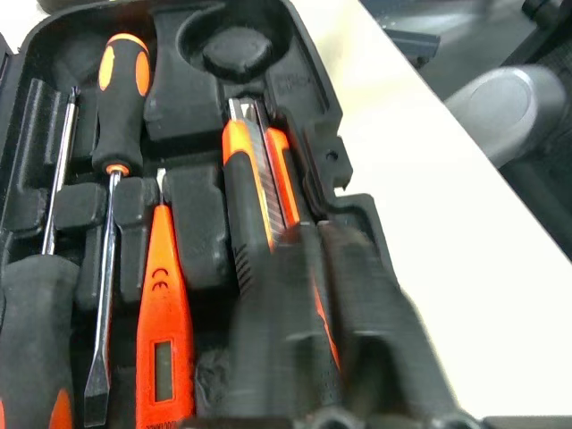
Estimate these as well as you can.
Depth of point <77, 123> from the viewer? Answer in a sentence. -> I'd say 16.0 centimetres.
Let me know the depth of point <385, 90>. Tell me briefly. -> 17.4 centimetres, roughly.
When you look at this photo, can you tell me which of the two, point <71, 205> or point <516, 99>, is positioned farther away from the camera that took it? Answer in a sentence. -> Point <516, 99> lies farther out.
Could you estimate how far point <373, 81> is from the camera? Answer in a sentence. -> The camera is 17.7 centimetres from point <373, 81>.
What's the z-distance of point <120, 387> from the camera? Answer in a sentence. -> Point <120, 387> sits about 10.9 centimetres away.
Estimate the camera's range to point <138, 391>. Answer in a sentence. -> It's 9.8 centimetres away.
